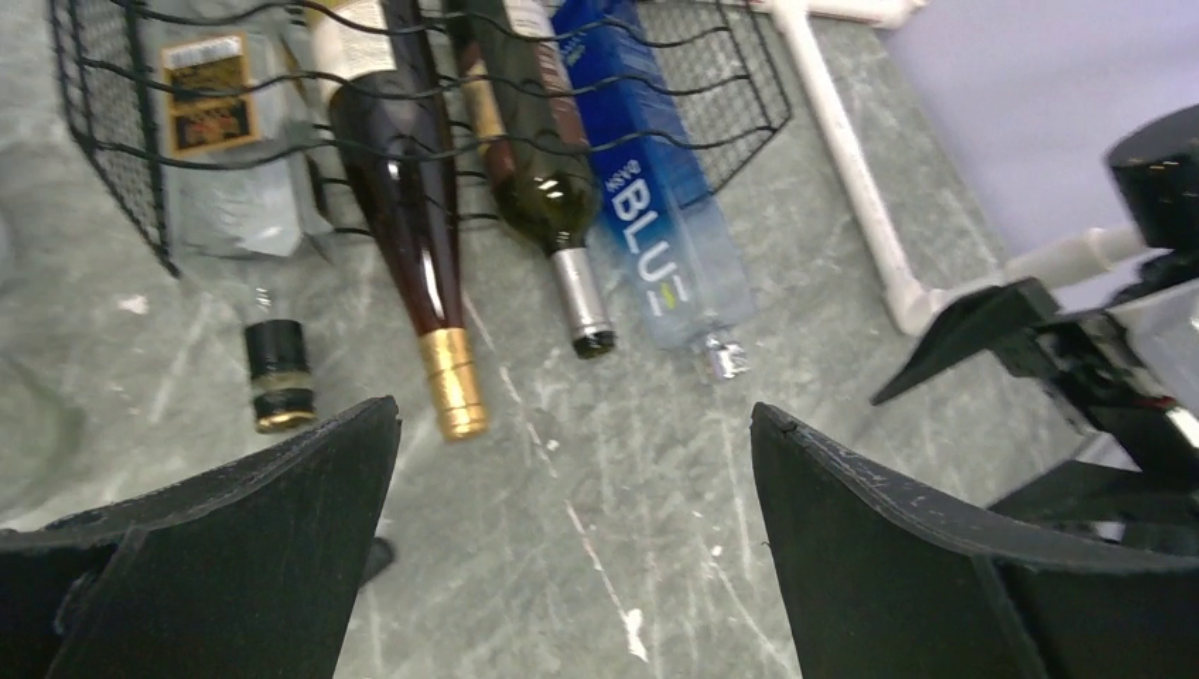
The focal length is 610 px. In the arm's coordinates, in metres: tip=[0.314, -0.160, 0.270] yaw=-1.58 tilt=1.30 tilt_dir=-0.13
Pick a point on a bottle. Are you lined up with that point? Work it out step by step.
Bottle: at (543, 183)
Spot straight below the gripper: (425, 519)
Error right in the image ≈ 0.040 m
Error up in the image ≈ 0.201 m
Image right, in the arm's axes = (cos(yaw), sin(yaw)) = (cos(-1.58), sin(-1.58)) = (-0.009, -1.000)
Image up, in the arm's axes = (-sin(yaw), cos(yaw)) = (1.000, -0.009)
Move = error right × image right + error up × image up = 0.040 × (-0.009, -1.000) + 0.201 × (1.000, -0.009) = (0.201, -0.042) m
Target = tip + move = (0.314, -0.160) + (0.201, -0.042) = (0.515, -0.202) m
Length of the move = √(0.201² + (-0.042)²) = 0.205 m
Lined up (within 0.02 m)? 0.205 ≥ 0.02, so no
